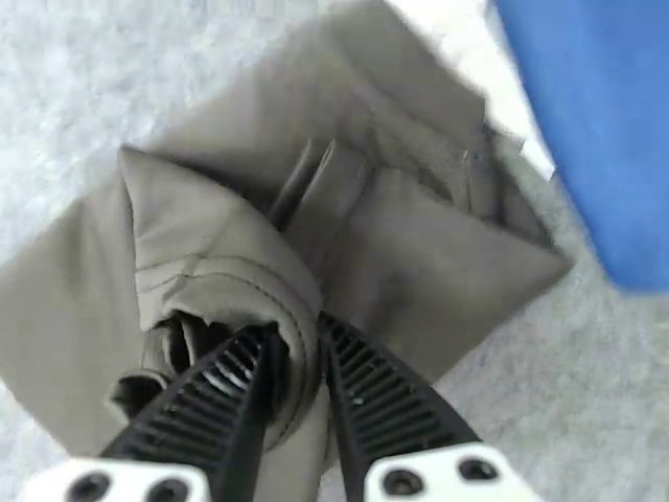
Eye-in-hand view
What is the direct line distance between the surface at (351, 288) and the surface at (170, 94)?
10.1 cm.
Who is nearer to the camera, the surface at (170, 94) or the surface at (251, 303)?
The surface at (251, 303).
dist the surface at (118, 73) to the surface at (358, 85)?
9.1 cm.
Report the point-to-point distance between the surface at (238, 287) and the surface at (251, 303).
0.6 cm.
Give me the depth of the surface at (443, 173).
17.2 cm.
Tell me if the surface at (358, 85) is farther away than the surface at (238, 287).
Yep.
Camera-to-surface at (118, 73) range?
18.1 cm.
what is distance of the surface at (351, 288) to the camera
17.7 cm.
